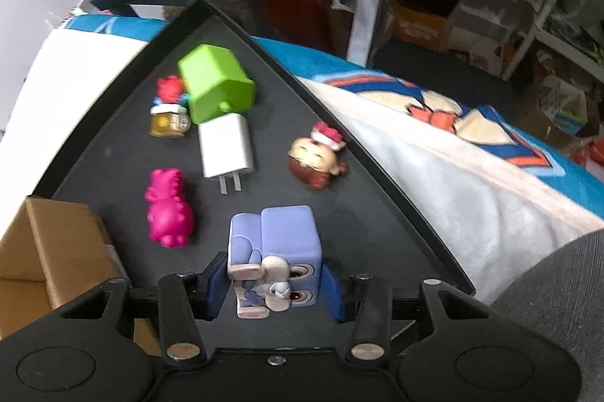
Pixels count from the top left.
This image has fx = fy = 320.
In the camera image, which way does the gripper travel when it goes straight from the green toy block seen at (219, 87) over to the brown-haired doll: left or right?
right
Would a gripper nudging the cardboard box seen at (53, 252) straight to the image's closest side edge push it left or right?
left
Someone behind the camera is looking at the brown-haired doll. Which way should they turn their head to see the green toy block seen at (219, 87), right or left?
left
